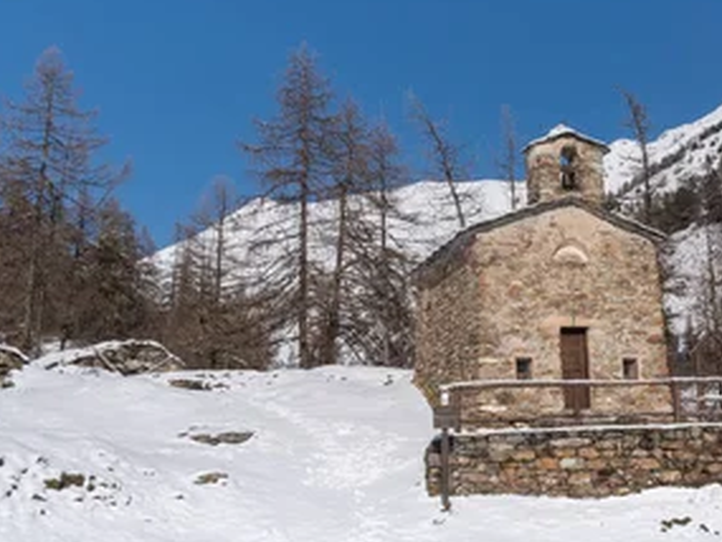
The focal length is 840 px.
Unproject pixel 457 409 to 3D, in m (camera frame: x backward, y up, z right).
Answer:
(-14.51, -2.37, 1.69)

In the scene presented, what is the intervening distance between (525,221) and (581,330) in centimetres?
289

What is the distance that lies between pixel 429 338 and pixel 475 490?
840 centimetres

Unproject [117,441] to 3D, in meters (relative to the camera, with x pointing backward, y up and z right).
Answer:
(-16.05, -2.98, -4.15)

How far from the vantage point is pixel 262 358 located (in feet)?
96.8

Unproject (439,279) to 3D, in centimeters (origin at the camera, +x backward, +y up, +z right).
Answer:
(-2195, -23, 210)

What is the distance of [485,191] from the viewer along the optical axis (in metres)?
34.2

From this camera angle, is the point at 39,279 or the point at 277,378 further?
the point at 39,279

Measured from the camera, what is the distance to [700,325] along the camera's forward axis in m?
53.0

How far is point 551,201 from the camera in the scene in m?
19.2

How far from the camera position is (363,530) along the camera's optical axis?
13.3 meters

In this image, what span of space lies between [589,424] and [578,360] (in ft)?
14.2

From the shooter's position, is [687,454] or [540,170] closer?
[687,454]

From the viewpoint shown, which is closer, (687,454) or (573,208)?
(687,454)

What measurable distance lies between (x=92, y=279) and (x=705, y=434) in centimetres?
2385

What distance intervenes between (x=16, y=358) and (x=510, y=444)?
1257 centimetres

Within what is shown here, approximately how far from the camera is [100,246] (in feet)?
106

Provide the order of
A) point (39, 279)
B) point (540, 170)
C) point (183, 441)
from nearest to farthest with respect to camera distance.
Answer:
point (183, 441), point (540, 170), point (39, 279)

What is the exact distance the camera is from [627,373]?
759 inches

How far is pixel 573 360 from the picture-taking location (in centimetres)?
1916

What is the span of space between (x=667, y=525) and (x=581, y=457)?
1971mm

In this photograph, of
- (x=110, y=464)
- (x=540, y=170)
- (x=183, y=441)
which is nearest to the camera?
(x=110, y=464)

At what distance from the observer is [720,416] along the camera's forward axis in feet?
50.5
